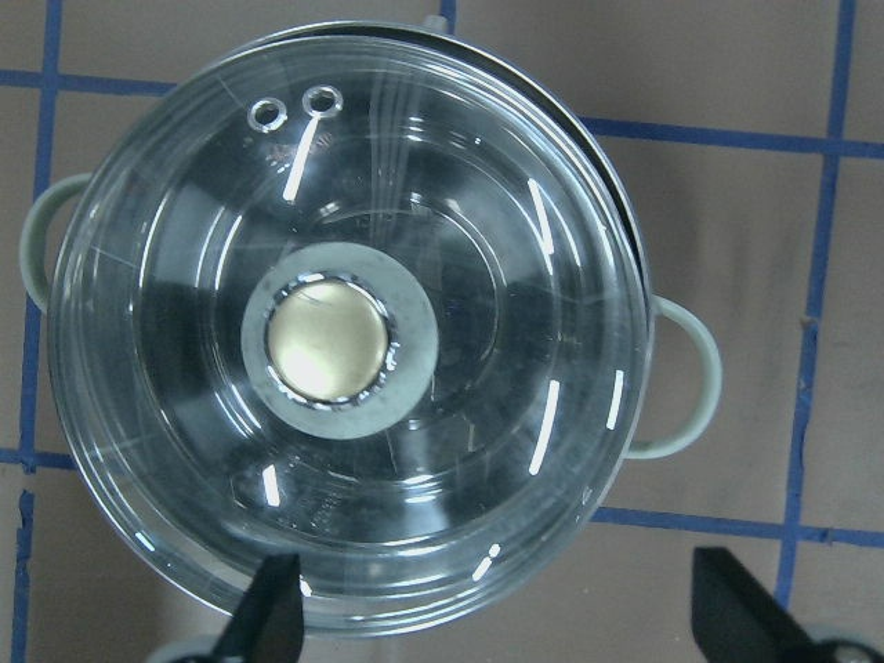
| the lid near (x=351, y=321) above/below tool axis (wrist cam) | 6 cm up |
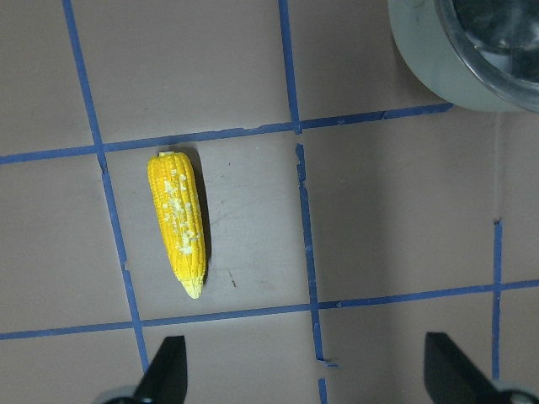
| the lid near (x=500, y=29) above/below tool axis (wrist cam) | 20 cm up |
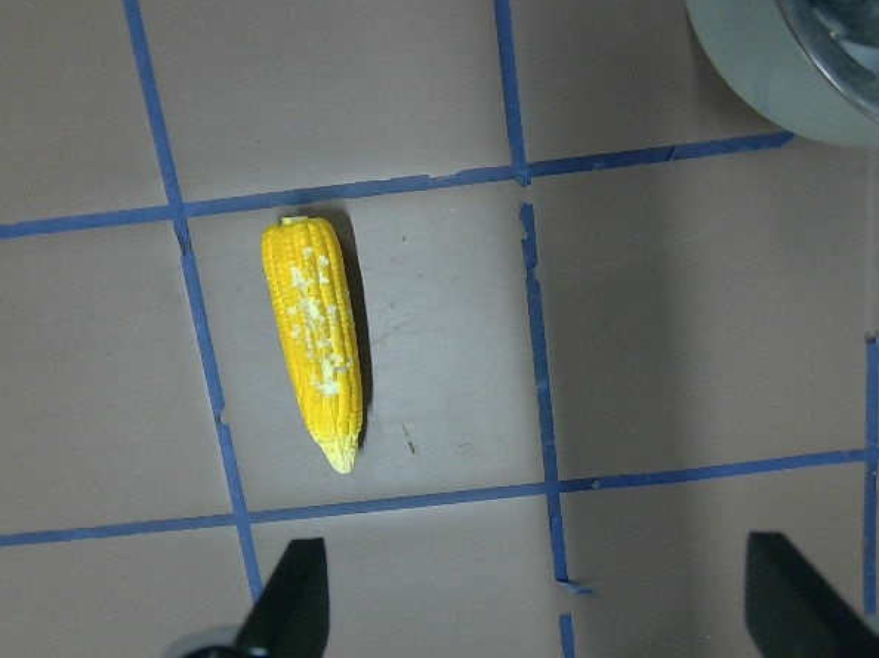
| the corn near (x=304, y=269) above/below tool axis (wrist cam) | 5 cm up |
